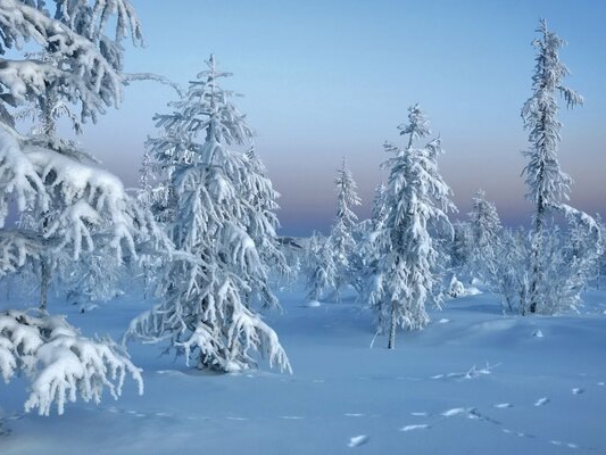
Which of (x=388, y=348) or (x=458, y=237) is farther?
(x=458, y=237)

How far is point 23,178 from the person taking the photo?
4.89m

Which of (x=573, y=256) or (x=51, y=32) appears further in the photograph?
(x=573, y=256)

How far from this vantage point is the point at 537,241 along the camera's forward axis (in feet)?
84.6

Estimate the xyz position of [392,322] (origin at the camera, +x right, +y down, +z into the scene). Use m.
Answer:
(3.71, 3.93, 22.39)

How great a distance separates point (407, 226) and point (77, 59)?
58.5 feet

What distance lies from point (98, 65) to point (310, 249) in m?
51.3

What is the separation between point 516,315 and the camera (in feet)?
86.3

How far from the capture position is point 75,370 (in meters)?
5.13

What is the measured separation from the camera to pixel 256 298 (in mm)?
16599

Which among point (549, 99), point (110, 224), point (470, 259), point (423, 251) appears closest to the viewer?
point (110, 224)

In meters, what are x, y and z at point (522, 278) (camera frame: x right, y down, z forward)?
(10.59, 2.44, 26.27)

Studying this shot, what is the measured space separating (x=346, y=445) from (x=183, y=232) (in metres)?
8.29

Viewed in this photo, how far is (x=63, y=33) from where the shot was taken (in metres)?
6.09

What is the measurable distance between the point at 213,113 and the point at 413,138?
1087 centimetres

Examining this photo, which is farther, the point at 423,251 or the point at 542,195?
the point at 542,195

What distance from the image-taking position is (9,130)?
18.8 feet

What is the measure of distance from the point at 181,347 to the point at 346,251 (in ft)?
120

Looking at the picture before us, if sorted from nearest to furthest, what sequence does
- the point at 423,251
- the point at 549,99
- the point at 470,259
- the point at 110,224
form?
the point at 110,224 < the point at 423,251 < the point at 549,99 < the point at 470,259

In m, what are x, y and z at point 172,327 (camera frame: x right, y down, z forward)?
(-3.29, 2.50, 13.49)

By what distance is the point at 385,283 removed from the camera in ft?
74.9

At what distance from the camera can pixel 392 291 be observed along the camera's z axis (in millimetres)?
22314

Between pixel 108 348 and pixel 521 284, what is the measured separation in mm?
24617
